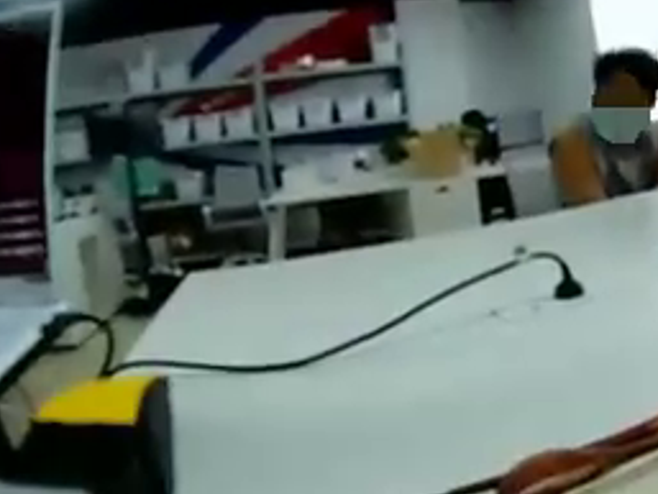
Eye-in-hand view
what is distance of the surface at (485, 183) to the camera 3.11 m.
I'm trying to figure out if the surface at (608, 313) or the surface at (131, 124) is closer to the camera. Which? The surface at (608, 313).
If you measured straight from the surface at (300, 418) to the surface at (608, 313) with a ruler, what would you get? 0.34 m.
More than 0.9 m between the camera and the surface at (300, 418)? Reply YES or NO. NO.
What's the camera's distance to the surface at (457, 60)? 5.15 m.
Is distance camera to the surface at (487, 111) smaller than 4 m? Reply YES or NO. NO.
